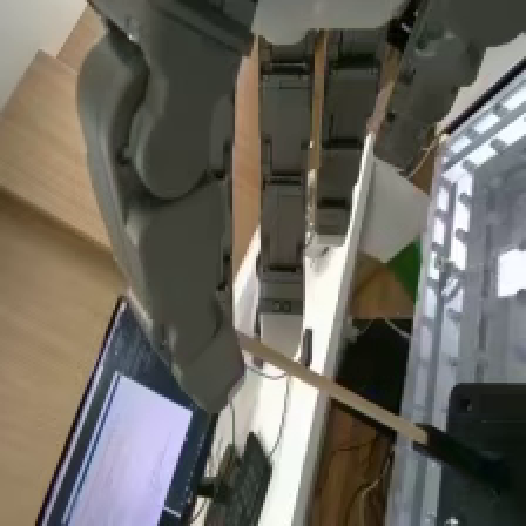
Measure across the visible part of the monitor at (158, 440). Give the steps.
Physical span ≈ 32.6 cm
Edges: (77, 411), (205, 458)
Apparent span = √((205 − 77)² + (458 − 411)²) = 136 px
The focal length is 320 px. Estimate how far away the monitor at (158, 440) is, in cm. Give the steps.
Distance = focal length × physical span / apparent span = 320 × 32.6 / 136 = 76.7 cm
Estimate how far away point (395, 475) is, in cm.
22.9
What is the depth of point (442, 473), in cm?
18.5
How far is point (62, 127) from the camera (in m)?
2.388
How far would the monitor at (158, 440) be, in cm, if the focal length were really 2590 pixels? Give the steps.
Distance = focal length × physical span / apparent span = 2590 × 32.6 / 136 = 620.8 cm
